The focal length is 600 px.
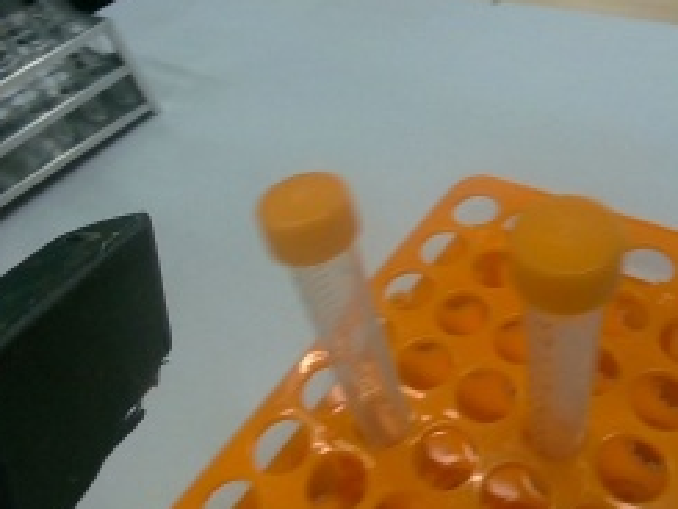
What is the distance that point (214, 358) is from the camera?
283mm

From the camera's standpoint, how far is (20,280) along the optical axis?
0.073 m

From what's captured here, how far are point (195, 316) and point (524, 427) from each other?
0.604 feet

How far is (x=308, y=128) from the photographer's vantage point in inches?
15.34

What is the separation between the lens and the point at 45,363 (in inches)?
2.65

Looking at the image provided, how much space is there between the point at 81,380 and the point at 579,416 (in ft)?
0.378

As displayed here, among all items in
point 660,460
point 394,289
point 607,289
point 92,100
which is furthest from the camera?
point 92,100

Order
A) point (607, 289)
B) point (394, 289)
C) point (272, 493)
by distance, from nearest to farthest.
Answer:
point (607, 289), point (272, 493), point (394, 289)

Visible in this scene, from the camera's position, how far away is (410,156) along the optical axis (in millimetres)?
343

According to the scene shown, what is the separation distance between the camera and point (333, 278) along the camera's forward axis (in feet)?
0.443

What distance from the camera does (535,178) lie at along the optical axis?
11.91 inches

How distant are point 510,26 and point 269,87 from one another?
6.99 inches

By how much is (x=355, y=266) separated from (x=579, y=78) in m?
0.278

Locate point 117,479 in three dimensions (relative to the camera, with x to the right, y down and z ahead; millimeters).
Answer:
(-87, 90, 254)

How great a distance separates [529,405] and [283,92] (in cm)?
33.1

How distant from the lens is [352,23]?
1.560 ft

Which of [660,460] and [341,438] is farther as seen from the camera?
[341,438]

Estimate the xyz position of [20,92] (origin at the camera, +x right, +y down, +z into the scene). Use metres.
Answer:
(-0.197, -0.102, 0.400)

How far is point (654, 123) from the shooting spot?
30.5cm

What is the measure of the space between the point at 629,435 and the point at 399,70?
31.1 cm

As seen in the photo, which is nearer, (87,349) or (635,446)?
(87,349)

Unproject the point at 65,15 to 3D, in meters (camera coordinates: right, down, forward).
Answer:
(-0.173, -0.153, 0.403)

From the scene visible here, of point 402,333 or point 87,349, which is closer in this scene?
point 87,349
